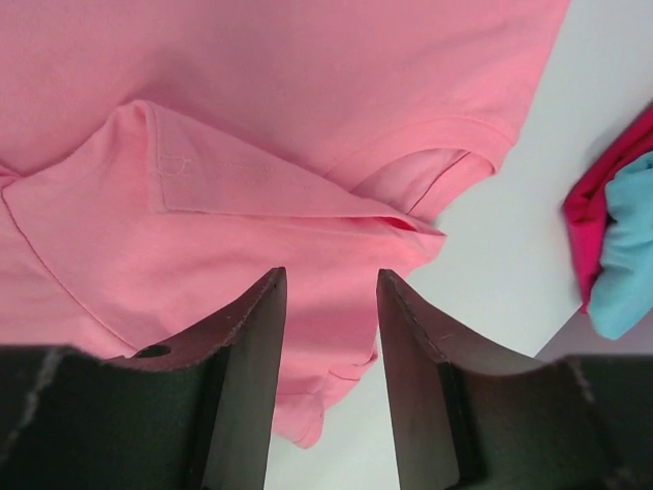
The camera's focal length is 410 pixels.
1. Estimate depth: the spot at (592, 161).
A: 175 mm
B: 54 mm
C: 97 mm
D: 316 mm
D
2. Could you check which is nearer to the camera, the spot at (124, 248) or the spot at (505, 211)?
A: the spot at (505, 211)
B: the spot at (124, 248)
B
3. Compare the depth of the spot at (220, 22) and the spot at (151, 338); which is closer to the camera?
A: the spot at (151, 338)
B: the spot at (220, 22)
B
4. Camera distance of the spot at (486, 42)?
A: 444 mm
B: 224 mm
B
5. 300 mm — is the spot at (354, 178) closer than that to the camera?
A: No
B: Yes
B
